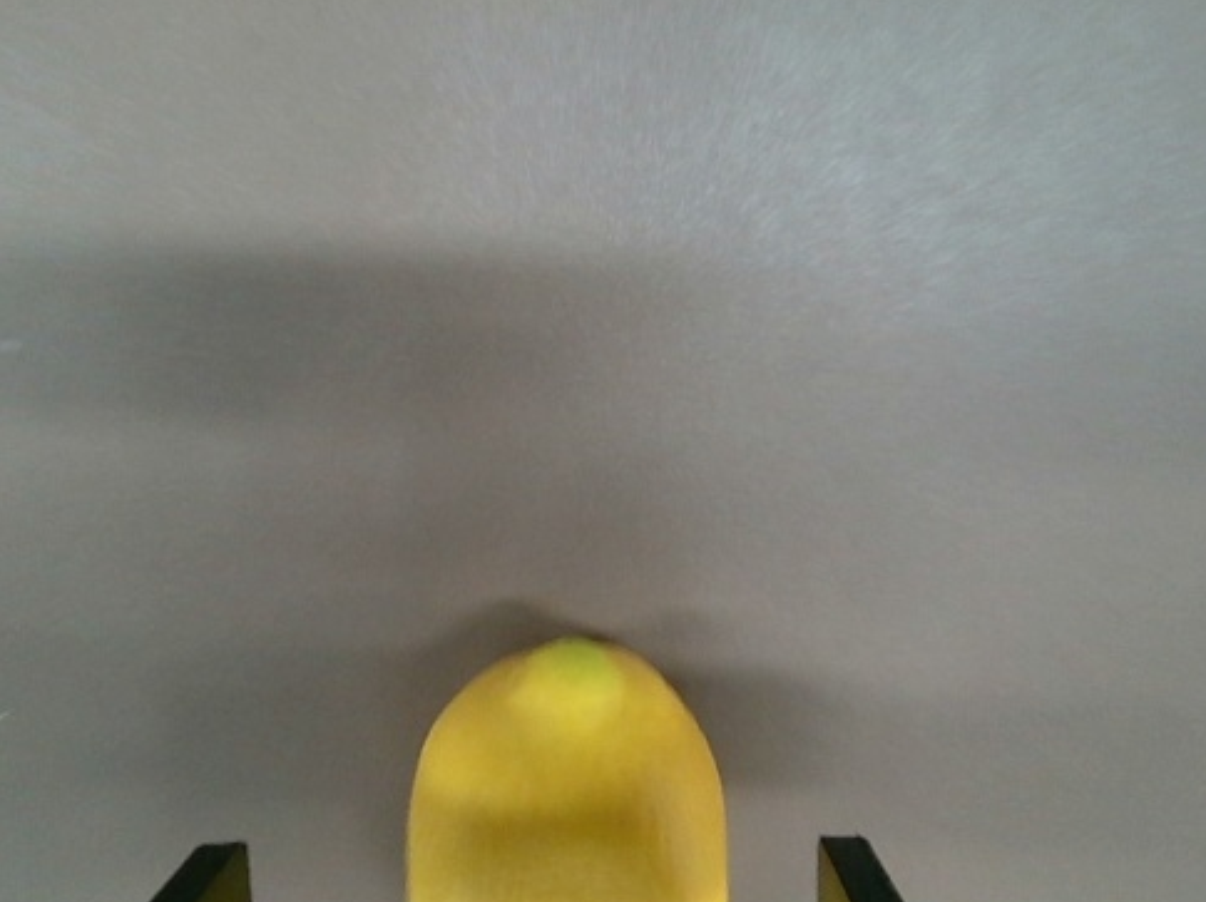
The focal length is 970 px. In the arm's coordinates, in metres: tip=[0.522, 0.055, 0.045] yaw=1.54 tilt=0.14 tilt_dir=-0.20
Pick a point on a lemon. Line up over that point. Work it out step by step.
Lemon: pixel (565, 865)
Spot straight below the gripper: (534, 855)
Error right in the image ≈ 0.005 m
Error up in the image ≈ -0.002 m
Image right, in the arm's axes = (cos(yaw), sin(yaw)) = (cos(1.54), sin(1.54)) = (0.031, 1.000)
Image up, in the arm's axes = (-sin(yaw), cos(yaw)) = (-1.000, 0.031)
Move = error right × image right + error up × image up = 0.005 × (0.031, 1.000) + (-0.002) × (-1.000, 0.031) = (0.002, 0.005) m
New position = tip + move = (0.522, 0.055) + (0.002, 0.005) = (0.524, 0.060) m
Length of the move = √(0.002² + 0.005²) = 0.005 m
Lined up before the move (within 0.02 m)? 0.005 < 0.02, so yes
